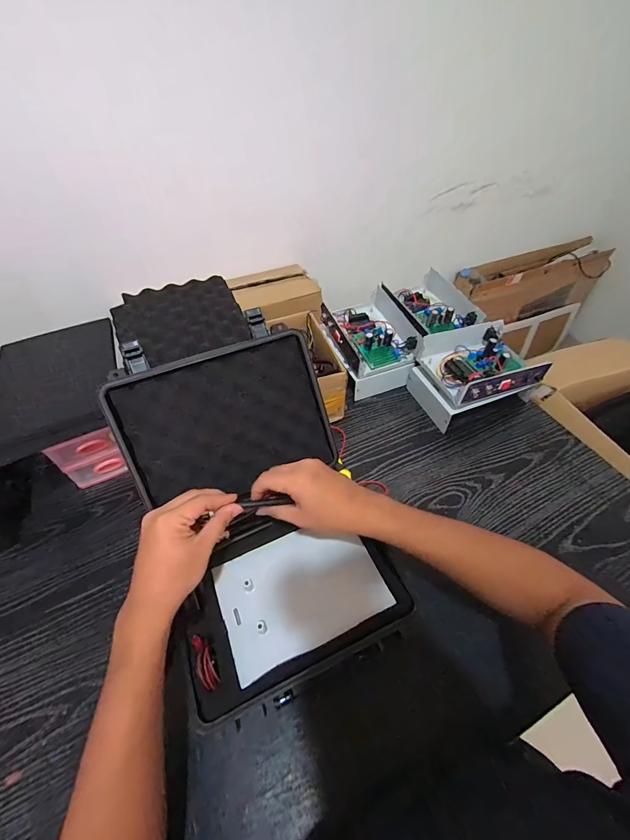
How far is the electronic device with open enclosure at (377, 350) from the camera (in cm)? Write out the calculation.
Endpoints: (359, 305), (393, 390)
Real size ≈ 20.6 cm
Size in pixels = √((393 − 359)² + (390 − 305)²) = 92 px
Focal length ≈ 350 px
Depth = focal length × real size / size in pixels = 350 × 20.6 / 92 = 78.4 cm
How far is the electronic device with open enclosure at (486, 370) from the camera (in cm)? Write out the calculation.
Endpoints: (432, 421), (550, 362)
Real size ≈ 27.2 cm
Size in pixels = √((550 − 432)² + (421 − 362)²) = 132 px
Depth = focal length × real size / size in pixels = 350 × 27.2 / 132 = 72.1 cm
